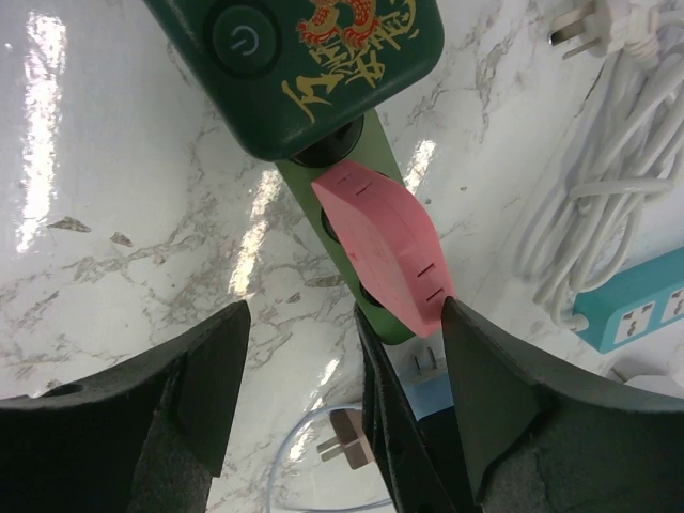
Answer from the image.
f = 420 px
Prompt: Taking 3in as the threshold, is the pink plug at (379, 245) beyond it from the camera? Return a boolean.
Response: True

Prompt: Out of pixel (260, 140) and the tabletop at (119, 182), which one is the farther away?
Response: The tabletop at (119, 182).

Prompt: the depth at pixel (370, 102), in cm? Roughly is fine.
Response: 12cm.

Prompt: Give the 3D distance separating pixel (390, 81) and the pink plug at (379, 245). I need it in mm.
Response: 52mm.

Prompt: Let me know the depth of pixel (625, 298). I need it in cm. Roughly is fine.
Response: 32cm.

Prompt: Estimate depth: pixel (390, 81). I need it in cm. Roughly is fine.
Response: 12cm.

